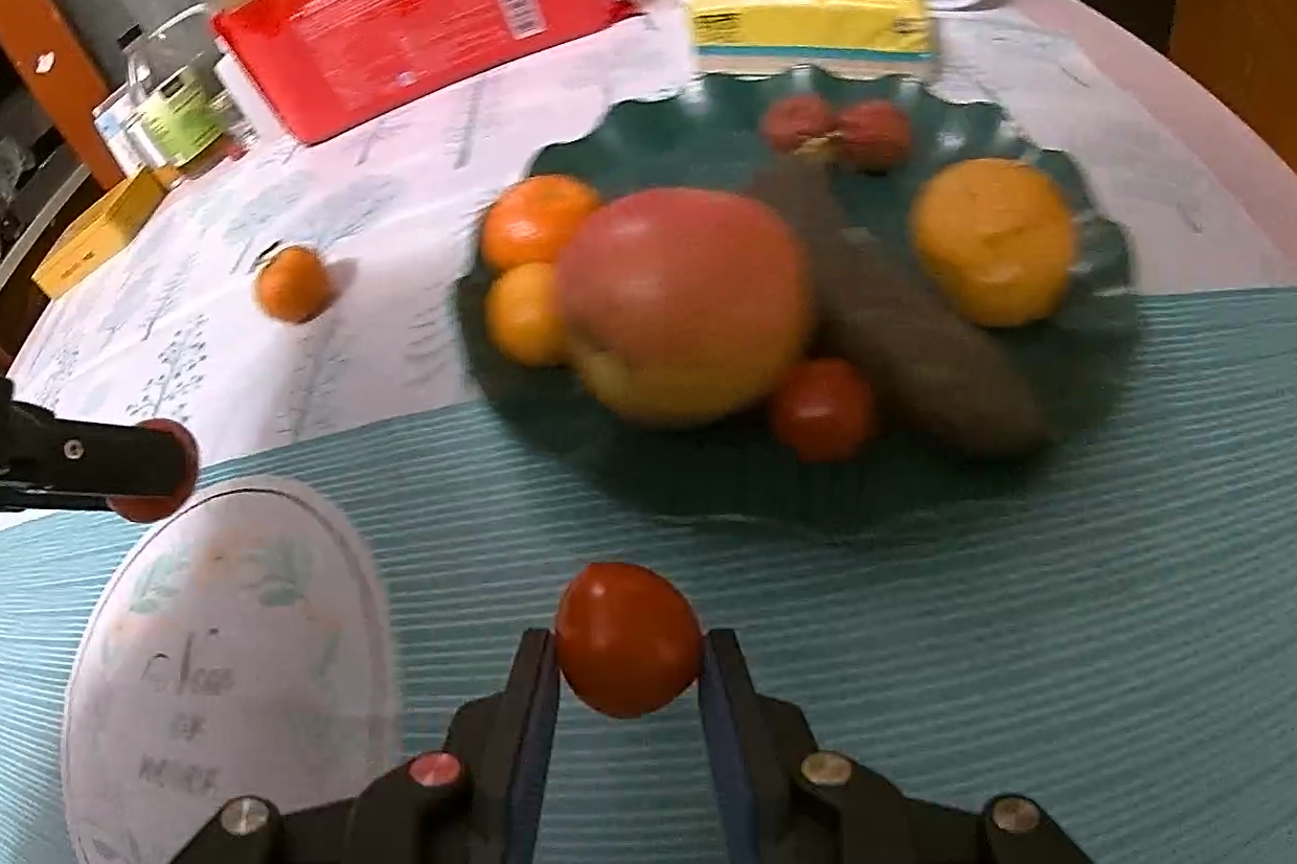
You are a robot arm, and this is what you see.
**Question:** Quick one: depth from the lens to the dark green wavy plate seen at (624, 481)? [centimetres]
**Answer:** 16

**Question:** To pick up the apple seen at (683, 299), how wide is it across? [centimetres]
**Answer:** 7

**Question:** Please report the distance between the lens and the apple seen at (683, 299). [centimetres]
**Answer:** 14

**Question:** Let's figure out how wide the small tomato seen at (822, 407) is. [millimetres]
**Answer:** 26

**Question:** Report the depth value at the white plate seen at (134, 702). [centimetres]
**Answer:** 19

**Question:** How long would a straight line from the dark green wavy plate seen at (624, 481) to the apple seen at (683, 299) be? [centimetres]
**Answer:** 5

